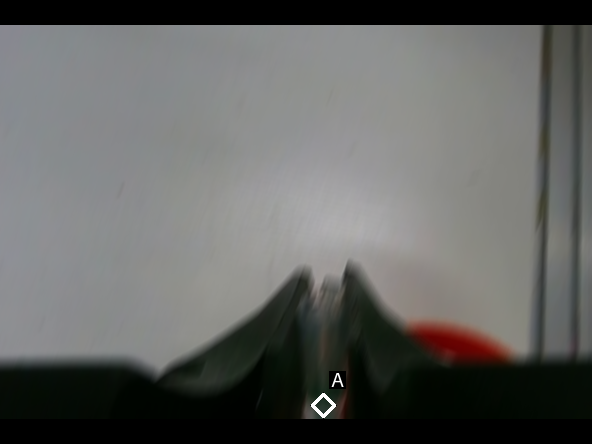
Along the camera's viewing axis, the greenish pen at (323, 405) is 122 mm out.
